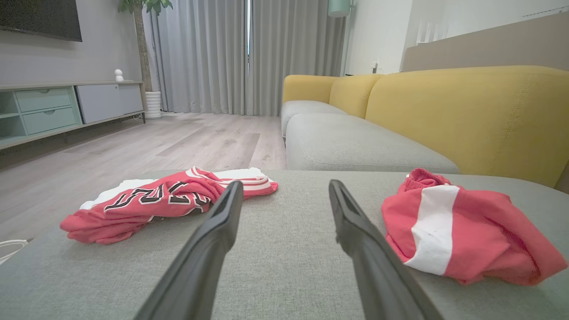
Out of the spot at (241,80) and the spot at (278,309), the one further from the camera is the spot at (241,80).
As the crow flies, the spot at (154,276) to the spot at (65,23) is 277.5 centimetres.
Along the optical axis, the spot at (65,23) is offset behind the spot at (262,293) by 157.0 centimetres.
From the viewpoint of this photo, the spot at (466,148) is 76.1 centimetres away.
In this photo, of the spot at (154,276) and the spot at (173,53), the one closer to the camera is the spot at (154,276).
